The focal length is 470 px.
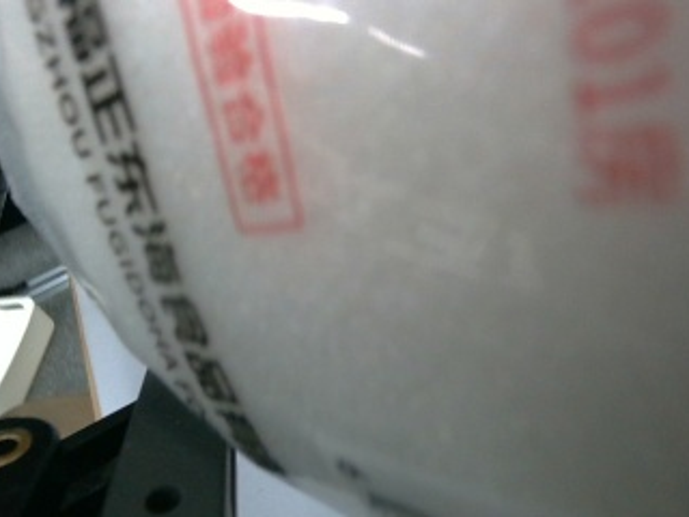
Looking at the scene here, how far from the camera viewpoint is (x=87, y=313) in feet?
0.714

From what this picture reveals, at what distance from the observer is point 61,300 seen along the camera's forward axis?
45.48 inches

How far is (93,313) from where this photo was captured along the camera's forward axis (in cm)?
21.7

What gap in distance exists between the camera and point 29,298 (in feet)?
3.603

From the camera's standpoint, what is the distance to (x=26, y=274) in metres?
1.189

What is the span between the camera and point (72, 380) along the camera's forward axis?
3.346ft

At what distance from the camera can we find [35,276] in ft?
3.878
